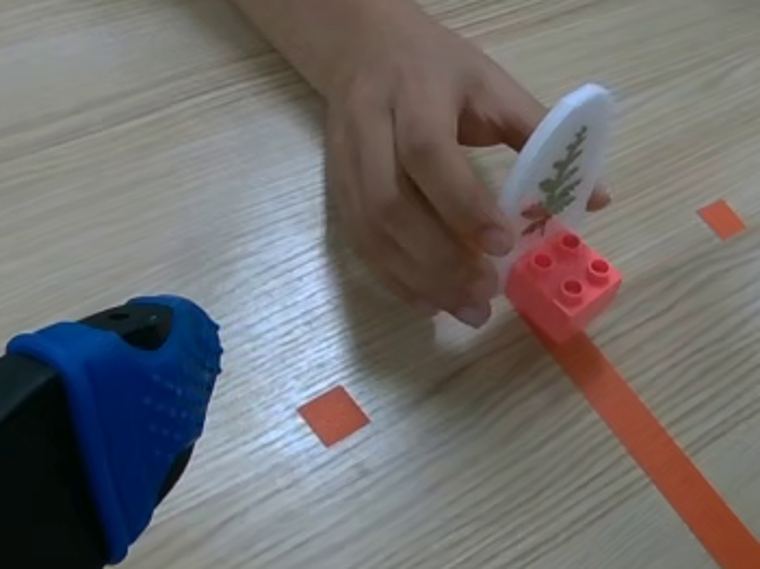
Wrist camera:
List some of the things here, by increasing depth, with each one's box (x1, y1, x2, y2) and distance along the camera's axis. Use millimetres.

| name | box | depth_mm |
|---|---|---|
| orange tape square | [299, 385, 370, 448] | 319 |
| orange tape square | [697, 199, 745, 240] | 416 |

